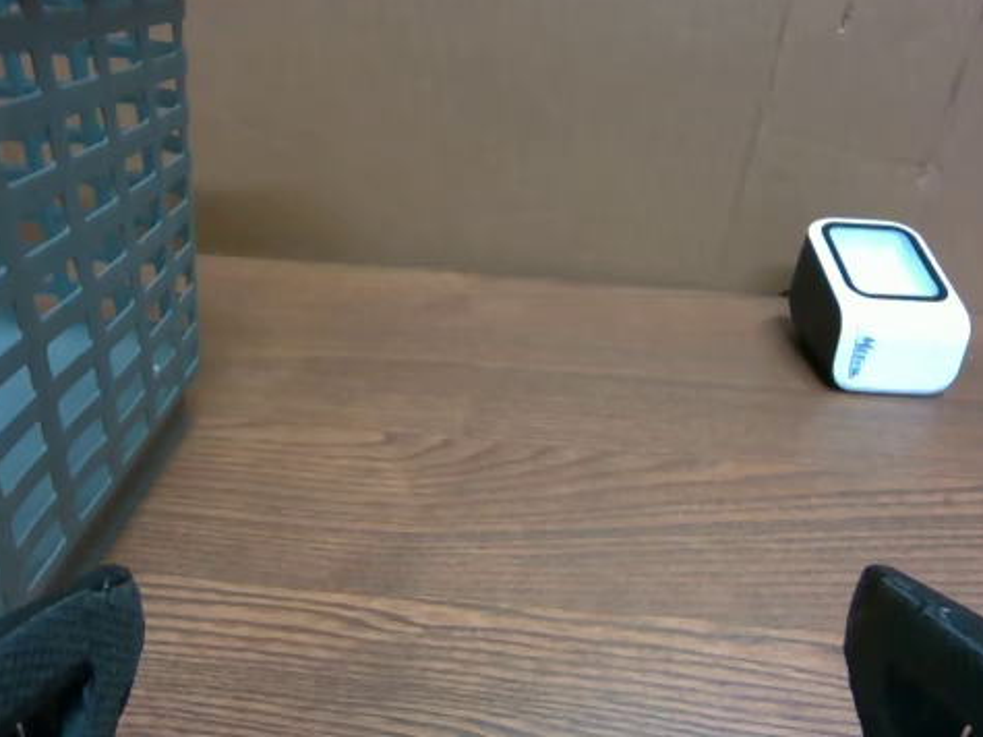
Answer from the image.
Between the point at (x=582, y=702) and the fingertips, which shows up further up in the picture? the fingertips
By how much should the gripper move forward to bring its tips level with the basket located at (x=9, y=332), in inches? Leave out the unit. 5
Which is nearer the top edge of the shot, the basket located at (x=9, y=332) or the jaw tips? the basket located at (x=9, y=332)
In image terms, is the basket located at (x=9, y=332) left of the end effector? yes
